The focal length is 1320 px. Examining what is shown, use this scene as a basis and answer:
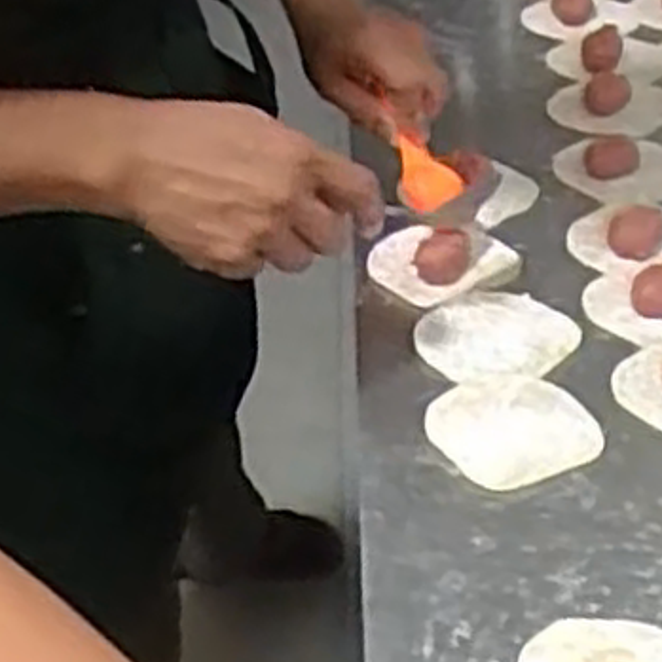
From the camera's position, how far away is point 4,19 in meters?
0.65

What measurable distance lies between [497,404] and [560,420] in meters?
0.04

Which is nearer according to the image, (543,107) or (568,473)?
(568,473)

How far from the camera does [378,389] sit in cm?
70.9

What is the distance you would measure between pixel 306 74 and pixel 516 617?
40.5 centimetres

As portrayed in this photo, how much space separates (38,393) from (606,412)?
0.34 metres

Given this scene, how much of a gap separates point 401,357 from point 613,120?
293mm

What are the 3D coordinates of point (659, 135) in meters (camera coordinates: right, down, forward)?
(0.228, -0.136, 0.899)

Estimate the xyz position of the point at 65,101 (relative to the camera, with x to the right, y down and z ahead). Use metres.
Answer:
(-0.121, -0.106, 0.614)

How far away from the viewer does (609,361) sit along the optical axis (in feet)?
2.32

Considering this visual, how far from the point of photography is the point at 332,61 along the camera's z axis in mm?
829

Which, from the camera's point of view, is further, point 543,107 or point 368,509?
point 543,107

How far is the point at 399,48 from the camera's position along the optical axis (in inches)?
31.95

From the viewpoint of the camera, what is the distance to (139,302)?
0.78 m

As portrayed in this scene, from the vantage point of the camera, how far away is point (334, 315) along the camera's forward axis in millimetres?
2121

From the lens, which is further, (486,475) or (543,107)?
(543,107)

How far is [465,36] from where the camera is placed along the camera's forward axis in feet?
3.47

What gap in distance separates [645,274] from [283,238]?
22.2 centimetres

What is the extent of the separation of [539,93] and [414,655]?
1.752ft

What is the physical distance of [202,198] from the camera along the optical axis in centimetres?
62.5

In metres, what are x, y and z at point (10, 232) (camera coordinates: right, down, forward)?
(-0.179, -0.056, 0.758)
